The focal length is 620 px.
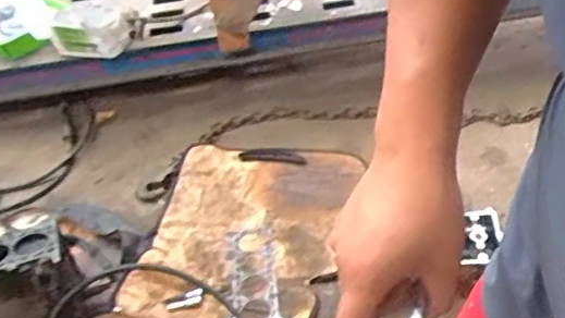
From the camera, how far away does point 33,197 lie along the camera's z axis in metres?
2.046

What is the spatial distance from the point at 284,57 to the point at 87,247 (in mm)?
922

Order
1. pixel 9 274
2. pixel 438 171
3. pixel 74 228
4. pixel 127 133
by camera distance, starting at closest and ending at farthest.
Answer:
pixel 438 171 → pixel 9 274 → pixel 74 228 → pixel 127 133

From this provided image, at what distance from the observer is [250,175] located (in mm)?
1923

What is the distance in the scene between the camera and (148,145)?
2094mm

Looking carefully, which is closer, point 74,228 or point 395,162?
point 395,162

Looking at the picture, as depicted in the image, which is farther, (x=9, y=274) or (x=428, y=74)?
(x=9, y=274)

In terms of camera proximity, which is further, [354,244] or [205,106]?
[205,106]

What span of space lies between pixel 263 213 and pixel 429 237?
1435mm

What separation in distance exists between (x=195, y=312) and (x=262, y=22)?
0.948 meters

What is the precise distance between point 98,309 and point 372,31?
1166 millimetres

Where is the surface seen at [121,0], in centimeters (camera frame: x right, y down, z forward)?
(-54.0, -55.4, 232.0)

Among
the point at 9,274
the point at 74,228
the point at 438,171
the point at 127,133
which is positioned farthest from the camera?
the point at 127,133

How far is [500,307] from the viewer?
18.93 inches

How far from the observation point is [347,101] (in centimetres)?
211.4

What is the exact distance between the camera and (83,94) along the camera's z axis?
7.304 ft

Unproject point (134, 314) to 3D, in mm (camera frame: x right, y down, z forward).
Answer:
(-337, 369, 1600)

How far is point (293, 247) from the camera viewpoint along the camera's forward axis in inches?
67.42

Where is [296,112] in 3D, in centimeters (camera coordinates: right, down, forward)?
(5.5, -15.7, 212.5)

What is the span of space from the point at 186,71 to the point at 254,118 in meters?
0.295

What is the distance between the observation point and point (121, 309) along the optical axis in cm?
160.9

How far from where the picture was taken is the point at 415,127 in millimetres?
390

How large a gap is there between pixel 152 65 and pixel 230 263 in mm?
805
